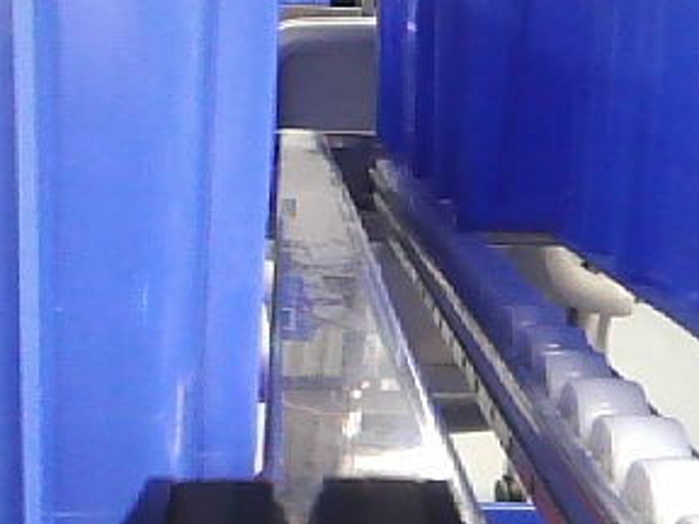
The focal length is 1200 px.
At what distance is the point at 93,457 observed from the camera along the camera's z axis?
0.200 m

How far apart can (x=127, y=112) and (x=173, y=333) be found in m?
0.038

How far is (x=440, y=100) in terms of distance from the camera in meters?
0.681

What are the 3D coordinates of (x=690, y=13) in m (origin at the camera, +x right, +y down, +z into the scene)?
(0.124, -0.091, 0.445)

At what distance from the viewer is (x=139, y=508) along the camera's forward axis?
105mm

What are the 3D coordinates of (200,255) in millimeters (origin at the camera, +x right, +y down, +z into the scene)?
(-26, -1, 204)

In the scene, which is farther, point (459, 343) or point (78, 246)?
point (459, 343)

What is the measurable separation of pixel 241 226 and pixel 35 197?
0.047m

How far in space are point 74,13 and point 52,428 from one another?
6.8 centimetres

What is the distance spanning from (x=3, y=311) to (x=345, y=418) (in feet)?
0.573

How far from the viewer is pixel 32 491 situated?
0.631 ft

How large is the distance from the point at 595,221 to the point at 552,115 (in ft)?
0.331

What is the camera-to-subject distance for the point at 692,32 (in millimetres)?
446

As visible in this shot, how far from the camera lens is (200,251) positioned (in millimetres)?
203

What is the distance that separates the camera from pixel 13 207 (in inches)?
7.23

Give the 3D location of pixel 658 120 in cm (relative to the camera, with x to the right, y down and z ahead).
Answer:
(12.3, -5.7, 48.5)

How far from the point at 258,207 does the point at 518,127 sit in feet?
1.462

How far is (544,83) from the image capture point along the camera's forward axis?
622 mm

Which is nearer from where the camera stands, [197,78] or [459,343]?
[197,78]

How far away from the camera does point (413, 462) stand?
332mm
